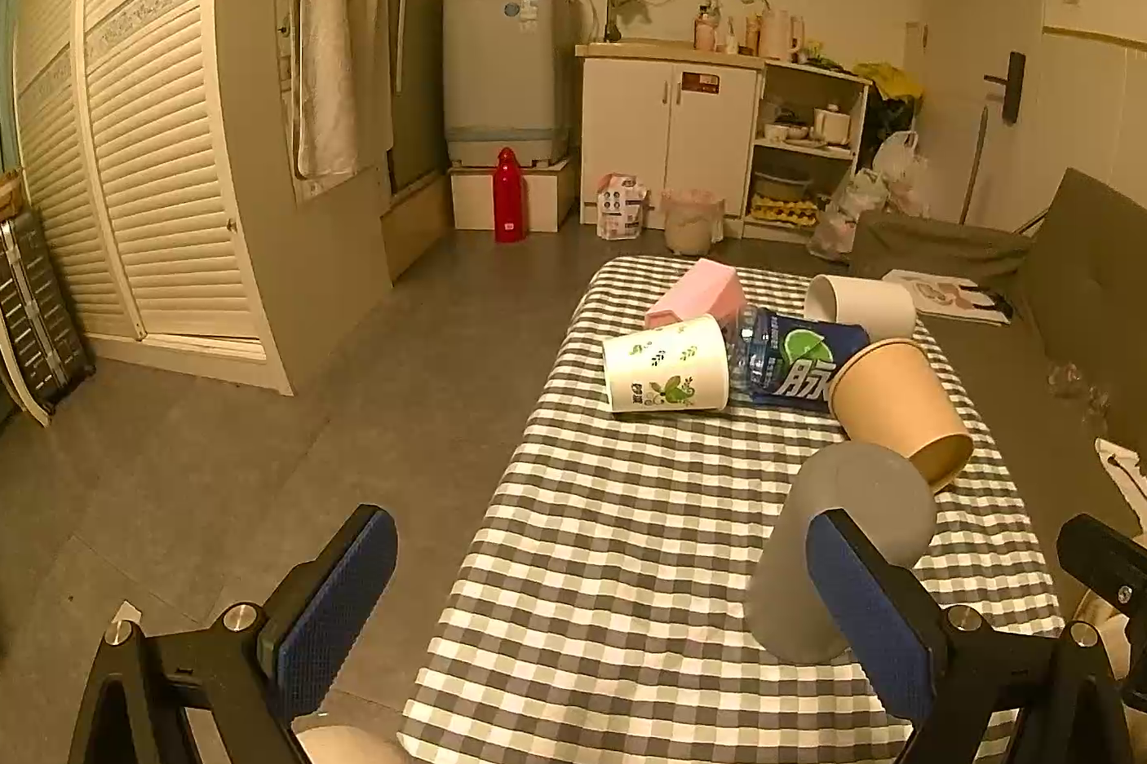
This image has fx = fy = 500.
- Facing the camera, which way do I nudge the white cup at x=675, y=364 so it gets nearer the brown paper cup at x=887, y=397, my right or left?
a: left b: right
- a
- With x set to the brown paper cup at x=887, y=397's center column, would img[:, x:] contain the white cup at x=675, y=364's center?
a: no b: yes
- a
